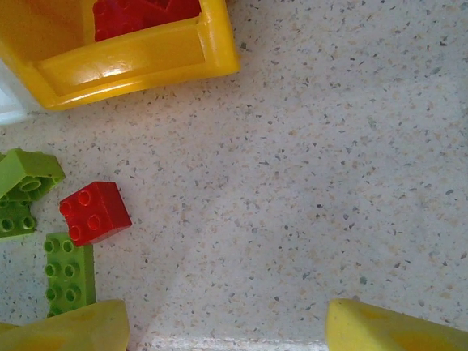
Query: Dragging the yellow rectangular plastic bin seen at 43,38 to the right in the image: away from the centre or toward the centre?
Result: toward the centre
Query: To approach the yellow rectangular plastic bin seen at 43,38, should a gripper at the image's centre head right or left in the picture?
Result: left
